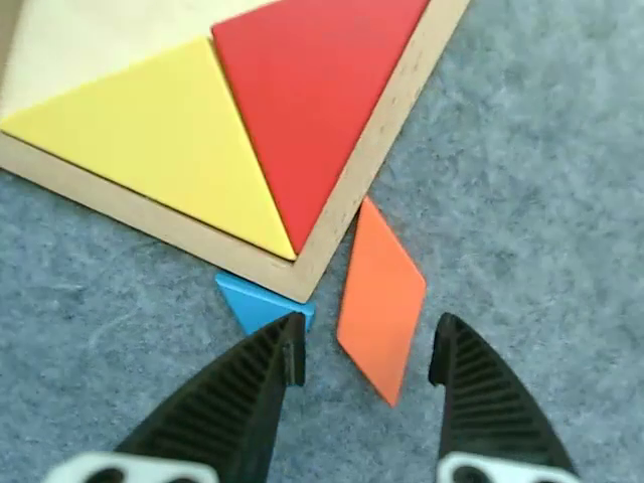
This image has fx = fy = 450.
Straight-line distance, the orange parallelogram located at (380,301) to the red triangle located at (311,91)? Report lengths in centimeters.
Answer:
6.7 cm.
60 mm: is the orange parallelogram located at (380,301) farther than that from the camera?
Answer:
Yes.
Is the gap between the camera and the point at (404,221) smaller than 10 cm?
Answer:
No.
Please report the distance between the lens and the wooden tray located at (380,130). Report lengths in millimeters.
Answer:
129 mm.
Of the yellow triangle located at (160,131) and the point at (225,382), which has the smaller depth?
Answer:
The point at (225,382).
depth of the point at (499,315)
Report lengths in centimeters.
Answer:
15.6 cm.
